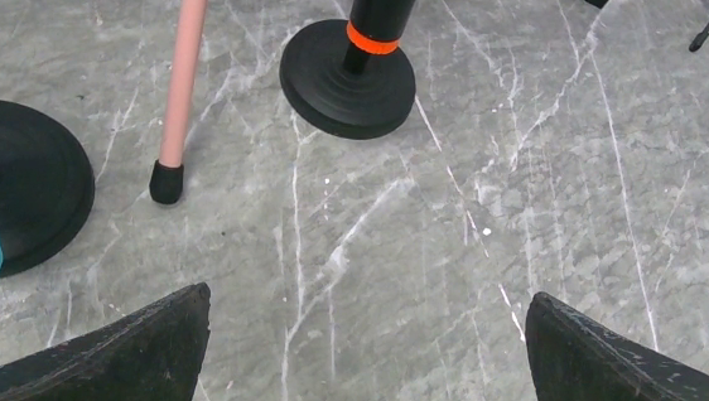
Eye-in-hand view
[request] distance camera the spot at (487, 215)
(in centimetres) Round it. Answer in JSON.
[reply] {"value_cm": 42}
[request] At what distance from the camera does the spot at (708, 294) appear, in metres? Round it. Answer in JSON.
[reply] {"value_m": 0.44}
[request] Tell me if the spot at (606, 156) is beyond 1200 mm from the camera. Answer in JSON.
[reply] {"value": false}
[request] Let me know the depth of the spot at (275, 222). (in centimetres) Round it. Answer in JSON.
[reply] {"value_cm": 38}
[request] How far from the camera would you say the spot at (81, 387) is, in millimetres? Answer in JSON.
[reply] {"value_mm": 89}
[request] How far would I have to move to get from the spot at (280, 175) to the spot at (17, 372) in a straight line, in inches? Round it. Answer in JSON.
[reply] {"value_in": 12}
